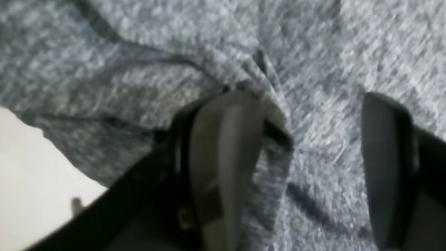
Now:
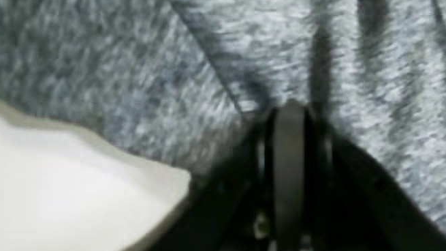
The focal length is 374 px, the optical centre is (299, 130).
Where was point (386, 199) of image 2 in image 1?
on the gripper
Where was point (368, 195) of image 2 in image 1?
on the gripper
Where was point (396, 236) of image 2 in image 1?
on the gripper
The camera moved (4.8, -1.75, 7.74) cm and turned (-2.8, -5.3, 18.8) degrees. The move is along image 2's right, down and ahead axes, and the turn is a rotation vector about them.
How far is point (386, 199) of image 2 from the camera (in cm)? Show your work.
Match in image 1: it moves with the camera, so can't triangulate
Estimated depth: about 7.3 cm
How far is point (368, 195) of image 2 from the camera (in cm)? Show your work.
Match in image 1: it moves with the camera, so can't triangulate
Estimated depth: about 7.4 cm
